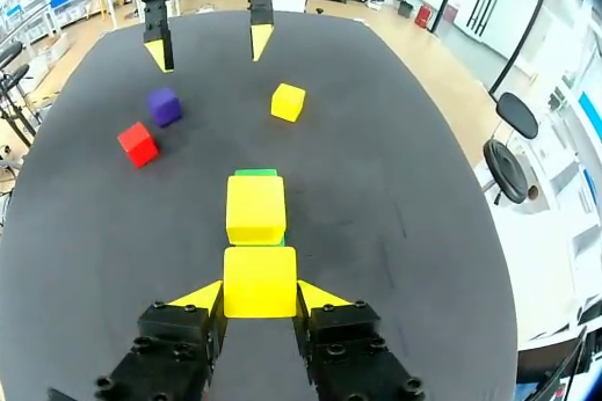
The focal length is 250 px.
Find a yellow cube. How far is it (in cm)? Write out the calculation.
Location: (259, 278)
Edges: (223, 282), (296, 282)
Size in pixels = 296 − 223 = 73 px
Actual size ≈ 3.2 cm
Distance from the camera = focal length × actual size ÷ size in pixels = 250 × 3.2 ÷ 73 = 11.0 cm
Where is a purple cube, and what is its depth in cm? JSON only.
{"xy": [164, 104], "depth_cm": 24.3}
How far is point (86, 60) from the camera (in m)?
0.353
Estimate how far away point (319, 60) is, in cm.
35.7
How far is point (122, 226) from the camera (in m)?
0.204
